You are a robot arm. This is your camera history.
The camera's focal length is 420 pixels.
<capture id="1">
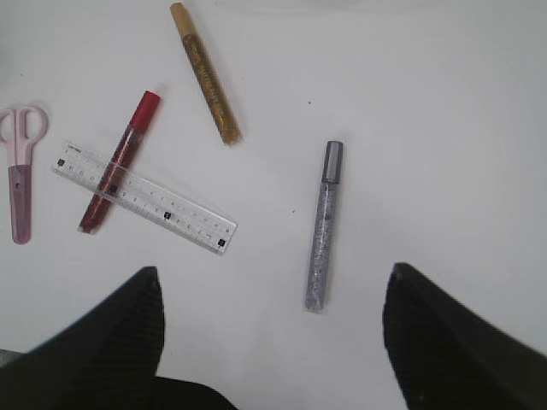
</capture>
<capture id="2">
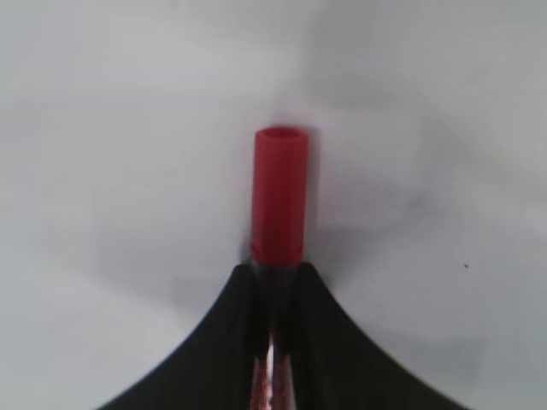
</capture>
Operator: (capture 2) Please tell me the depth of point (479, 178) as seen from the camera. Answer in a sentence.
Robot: I'd say 10.1 centimeters.
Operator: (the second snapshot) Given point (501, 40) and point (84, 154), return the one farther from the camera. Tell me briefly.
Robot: Farther: point (84, 154)
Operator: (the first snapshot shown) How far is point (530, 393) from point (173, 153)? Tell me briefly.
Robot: ~32.2 centimeters
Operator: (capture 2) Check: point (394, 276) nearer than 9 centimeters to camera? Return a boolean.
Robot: False
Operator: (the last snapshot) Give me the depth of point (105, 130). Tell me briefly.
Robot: Estimated at 10.8 centimeters.
